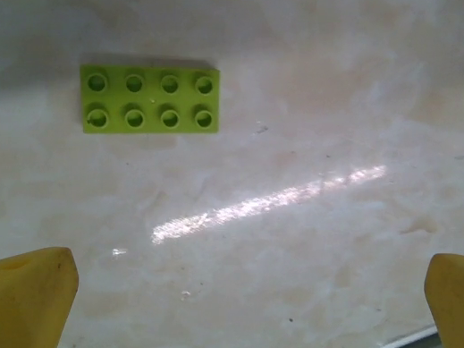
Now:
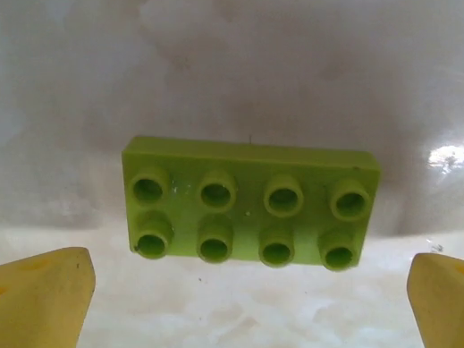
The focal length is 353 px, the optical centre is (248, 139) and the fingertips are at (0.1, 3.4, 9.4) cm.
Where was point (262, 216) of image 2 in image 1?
[160, 96]
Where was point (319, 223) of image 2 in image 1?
[191, 100]
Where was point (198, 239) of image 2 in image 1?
[125, 112]
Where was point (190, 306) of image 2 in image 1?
[122, 186]
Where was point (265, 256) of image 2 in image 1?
[164, 121]
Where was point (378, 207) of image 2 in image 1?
[223, 97]
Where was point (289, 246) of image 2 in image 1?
[176, 114]
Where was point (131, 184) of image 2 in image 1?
[86, 80]
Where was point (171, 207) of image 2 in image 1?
[109, 93]
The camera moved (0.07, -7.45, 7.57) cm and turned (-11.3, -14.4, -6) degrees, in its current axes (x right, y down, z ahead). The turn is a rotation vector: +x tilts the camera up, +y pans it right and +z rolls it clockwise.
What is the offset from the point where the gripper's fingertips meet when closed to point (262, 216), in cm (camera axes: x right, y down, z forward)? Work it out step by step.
Match in image 1: (160, 96)
Lens distortion: small
Corrected for the turn = (160, 96) rotated by (11.3, 14.4, 6) degrees = (257, 20)
Shift in y = 20 − 216 = -196 px
Pixels from centre = 20 − 139 = -119 px
Depth = (focal length × move down − pixels from centre × move ahead) ÷ shift = (353 × (-7.45) − (-119) × 7.57) ÷ (-196) = (-2629.85 − (-900.83)) ÷ (-196) = -1729.02 ÷ (-196) = 8.8 cm
Right of the camera = (x − centre x) × depth ÷ focal length = (262 − 248) × 8.8 ÷ 353 = 0.3 cm
Down from the camera = (y − centre y) × depth ÷ focal length = (216 − 139) × 8.8 ÷ 353 = 1.9 cm
Offset = (right, down, depth) − fingertips = (0.3, 1.9, 8.8) − (0.1, 3.4, 9.4) = (0.2, -1.5, -0.6) cm
Would closing now pinch that exact spot? maybe
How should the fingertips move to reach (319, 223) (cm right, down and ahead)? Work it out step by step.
Match in image 1: (191, 100)
Lens distortion: small
Corrected for the turn = (191, 100) rotated by (11.3, 14.4, 6) degrees = (288, 26)
Shift in y = 26 − 223 = -197 px
Pixels from centre = 26 − 139 = -113 px
Depth = (focal length × move down − pixels from centre × move ahead) ÷ shift = (353 × (-7.45) − (-113) × 7.57) ÷ (-197) = (-2629.85 − (-855.41)) ÷ (-197) = -1774.44 ÷ (-197) = 9.0 cm
Right of the camera = (x − centre x) × depth ÷ focal length = (319 − 248) × 9.0 ÷ 353 = 1.8 cm
Down from the camera = (y − centre y) × depth ÷ focal length = (223 − 139) × 9.0 ÷ 353 = 2.1 cm
Offset = (right, down, depth) − fingertips = (1.8, 2.1, 9.0) − (0.1, 3.4, 9.4) = (1.7, -1.3, -0.4) cm
Would closing now pinch that exact spot? maybe
